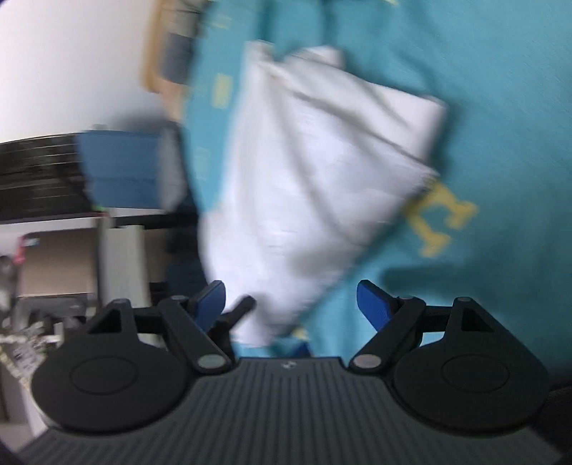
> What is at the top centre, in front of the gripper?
It is a piece of white cloth lying on a teal surface.
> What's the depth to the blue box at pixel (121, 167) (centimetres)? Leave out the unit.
116.5
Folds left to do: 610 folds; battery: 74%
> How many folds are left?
There are 610 folds left to do.
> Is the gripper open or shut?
Open, fingers apart
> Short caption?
Gripper above a crumpled white cloth
